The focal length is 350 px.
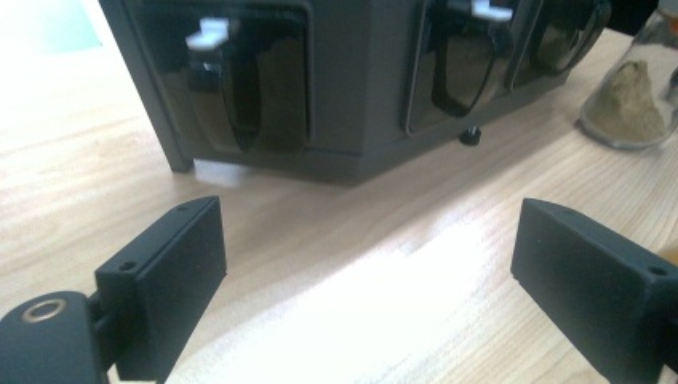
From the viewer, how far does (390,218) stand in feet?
0.711

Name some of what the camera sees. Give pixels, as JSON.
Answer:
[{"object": "jar", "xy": [632, 96]}]

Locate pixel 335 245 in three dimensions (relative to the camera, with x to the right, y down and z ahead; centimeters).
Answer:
(-0.2, 3.1, 20.0)

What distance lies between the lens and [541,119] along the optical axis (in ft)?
1.015

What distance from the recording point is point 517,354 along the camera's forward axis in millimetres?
159

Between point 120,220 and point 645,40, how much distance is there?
36.3 centimetres

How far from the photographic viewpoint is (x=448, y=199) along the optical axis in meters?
0.231

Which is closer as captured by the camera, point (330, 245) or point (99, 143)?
point (330, 245)

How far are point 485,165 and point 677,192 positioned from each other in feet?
0.439

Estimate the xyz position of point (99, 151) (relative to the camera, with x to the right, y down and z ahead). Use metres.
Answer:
(-0.174, -0.030, 0.251)

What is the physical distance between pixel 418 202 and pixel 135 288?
0.188m

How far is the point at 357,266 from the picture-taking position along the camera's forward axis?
0.191 m

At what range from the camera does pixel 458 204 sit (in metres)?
0.228

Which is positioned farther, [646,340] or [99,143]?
[99,143]

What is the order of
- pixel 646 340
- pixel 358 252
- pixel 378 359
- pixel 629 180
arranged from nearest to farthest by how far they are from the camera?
1. pixel 646 340
2. pixel 378 359
3. pixel 358 252
4. pixel 629 180

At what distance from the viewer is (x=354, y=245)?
0.201m

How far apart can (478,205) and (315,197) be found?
0.107 metres

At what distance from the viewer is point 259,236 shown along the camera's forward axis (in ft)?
0.666
